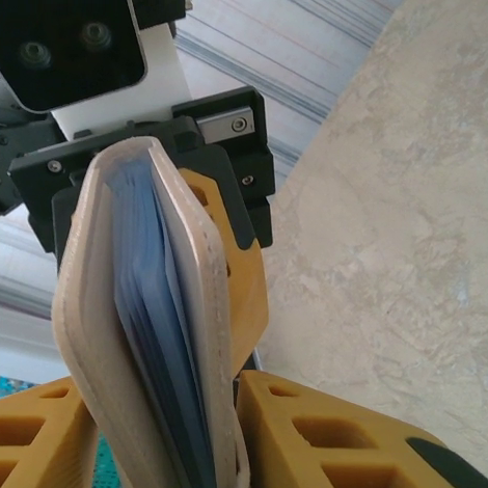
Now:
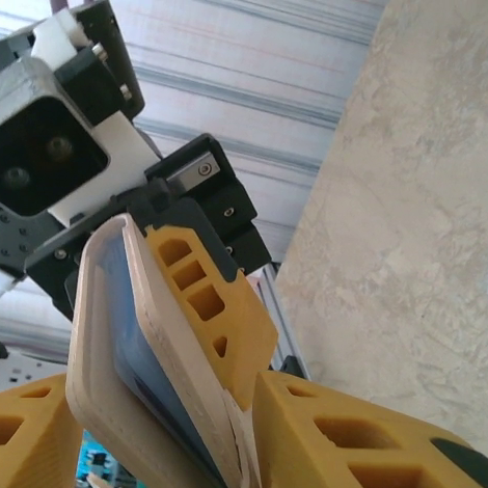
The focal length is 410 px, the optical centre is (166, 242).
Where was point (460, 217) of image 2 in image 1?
[442, 225]
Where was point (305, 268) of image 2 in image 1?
[269, 252]
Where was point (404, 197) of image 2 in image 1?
[386, 198]
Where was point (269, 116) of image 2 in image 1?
hidden
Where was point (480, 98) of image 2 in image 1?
[481, 115]
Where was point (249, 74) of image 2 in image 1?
[250, 47]
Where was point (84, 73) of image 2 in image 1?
moved
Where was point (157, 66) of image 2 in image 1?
hidden
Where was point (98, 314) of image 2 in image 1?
moved
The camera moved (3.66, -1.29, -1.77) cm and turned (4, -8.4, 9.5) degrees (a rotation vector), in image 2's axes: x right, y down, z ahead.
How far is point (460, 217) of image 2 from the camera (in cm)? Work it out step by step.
In image 1: (442, 225)
Lens distortion: small
Corrected for the turn = (442, 225) rotated by (-4, 8.4, -9.5) degrees = (532, 197)
Shift in x = 532 − 460 = 72 px
Pixels from centre = 532 − 166 = 366 px
Depth = (focal length × move right − pixels from centre × move ahead) ÷ shift = (410 × 3.66 − 366 × (-1.77)) ÷ 72 = (1500.6 − (-647.82)) ÷ 72 = 2148.42 ÷ 72 = 29.8 cm
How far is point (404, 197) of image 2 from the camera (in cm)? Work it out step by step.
In image 1: (386, 198)
Lens distortion: small
Corrected for the turn = (386, 198) rotated by (-4, 8.4, -9.5) degrees = (459, 180)
Shift in x = 459 − 404 = 55 px
Pixels from centre = 459 − 166 = 293 px
Depth = (focal length × move right − pixels from centre × move ahead) ÷ shift = (410 × 3.66 − 293 × (-1.77)) ÷ 55 = (1500.6 − (-518.61)) ÷ 55 = 2019.21 ÷ 55 = 36.7 cm
